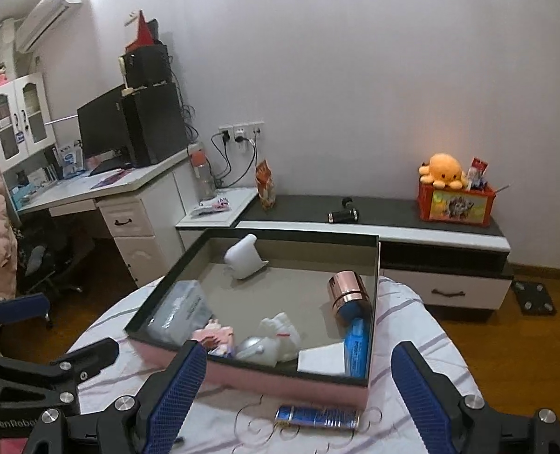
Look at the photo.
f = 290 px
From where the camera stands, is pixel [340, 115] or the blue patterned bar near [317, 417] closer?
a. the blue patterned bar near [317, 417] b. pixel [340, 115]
a

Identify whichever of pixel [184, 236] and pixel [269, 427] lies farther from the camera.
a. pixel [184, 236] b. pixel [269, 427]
a

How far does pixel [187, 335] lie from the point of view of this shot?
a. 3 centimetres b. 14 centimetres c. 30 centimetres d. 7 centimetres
c

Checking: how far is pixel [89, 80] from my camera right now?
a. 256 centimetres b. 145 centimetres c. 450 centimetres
b

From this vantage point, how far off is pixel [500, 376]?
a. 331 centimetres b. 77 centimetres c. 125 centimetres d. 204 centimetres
b

